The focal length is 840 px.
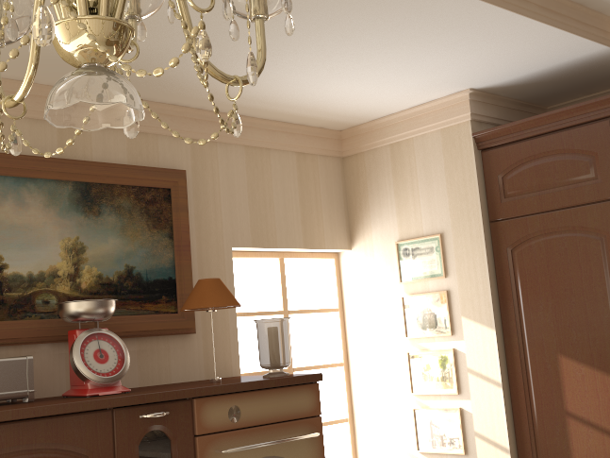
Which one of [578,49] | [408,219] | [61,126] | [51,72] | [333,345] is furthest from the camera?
[333,345]

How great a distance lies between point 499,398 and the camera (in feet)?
11.7

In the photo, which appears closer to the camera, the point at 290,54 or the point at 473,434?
the point at 290,54

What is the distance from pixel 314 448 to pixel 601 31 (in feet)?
6.28

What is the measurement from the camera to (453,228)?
12.3ft

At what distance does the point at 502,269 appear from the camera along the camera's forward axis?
3.60 meters

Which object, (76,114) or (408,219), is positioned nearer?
(76,114)

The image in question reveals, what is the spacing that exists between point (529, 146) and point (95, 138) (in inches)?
70.2

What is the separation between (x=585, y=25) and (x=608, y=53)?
280 millimetres

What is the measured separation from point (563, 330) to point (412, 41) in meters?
1.32

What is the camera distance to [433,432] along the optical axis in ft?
12.5

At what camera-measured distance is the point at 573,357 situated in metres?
3.36

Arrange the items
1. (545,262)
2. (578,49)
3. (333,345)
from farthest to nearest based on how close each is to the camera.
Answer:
(333,345), (545,262), (578,49)

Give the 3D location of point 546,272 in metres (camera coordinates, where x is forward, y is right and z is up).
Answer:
(3.46, 0.99, -0.18)

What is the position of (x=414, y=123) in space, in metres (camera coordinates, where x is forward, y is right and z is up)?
(3.91, 0.51, 0.49)

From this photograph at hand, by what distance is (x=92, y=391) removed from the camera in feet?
9.00

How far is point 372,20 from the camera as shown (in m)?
2.76

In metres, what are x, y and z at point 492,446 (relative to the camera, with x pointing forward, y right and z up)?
(3.58, 0.79, -0.91)

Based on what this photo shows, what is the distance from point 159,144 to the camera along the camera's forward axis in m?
3.48

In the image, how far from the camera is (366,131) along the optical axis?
4113mm

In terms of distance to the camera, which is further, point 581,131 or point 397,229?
point 397,229

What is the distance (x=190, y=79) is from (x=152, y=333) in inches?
39.5

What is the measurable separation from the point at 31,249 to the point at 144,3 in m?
2.14
